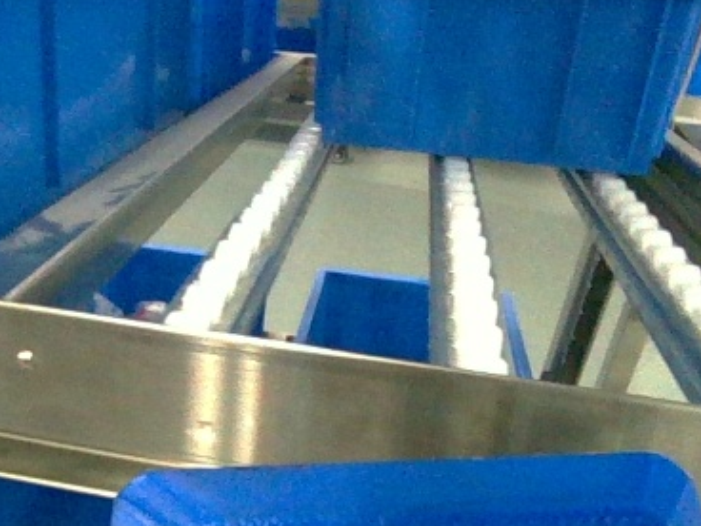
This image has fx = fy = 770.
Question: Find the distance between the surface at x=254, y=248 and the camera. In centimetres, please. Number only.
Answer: 51

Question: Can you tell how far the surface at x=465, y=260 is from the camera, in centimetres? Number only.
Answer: 53

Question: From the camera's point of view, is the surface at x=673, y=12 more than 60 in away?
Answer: nope

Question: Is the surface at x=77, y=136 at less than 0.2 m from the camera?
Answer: nope

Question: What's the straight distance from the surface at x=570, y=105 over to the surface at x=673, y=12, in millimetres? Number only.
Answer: 107

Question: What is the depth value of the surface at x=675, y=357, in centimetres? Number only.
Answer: 48

